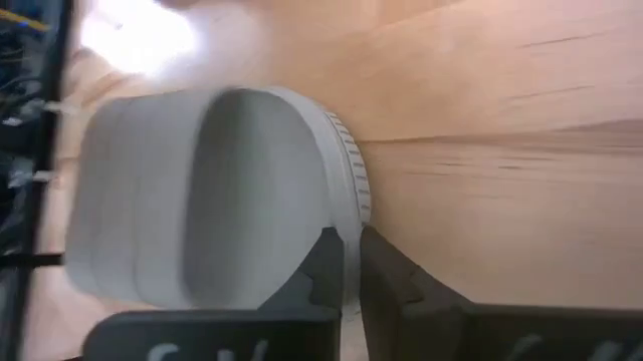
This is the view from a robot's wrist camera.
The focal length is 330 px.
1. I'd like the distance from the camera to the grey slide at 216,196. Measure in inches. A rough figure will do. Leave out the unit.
5
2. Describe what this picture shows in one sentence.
A black gripper is pinching the edge of a grey item that looks like a slide sandal, above a light wooden surface.
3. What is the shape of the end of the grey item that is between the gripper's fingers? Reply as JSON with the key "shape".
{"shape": "rounded"}
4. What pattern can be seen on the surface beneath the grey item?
Wood grain
